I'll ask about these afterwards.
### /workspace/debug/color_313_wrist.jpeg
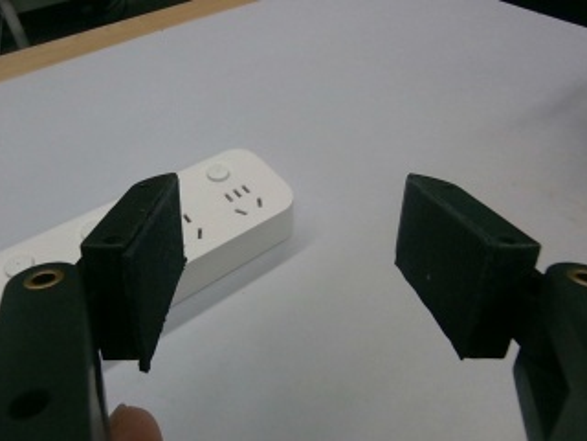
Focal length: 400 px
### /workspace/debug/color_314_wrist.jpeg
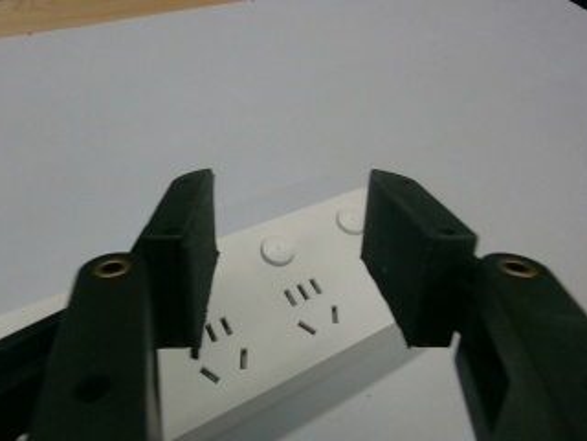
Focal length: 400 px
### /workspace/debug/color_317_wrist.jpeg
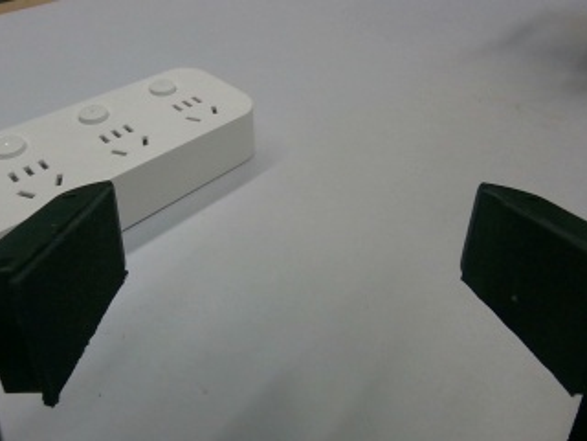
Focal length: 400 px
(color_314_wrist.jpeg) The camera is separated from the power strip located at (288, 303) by 0.17 metres.
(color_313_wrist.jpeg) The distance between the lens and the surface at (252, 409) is 0.20 metres.
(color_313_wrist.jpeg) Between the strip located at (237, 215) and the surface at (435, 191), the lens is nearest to the surface at (435, 191).
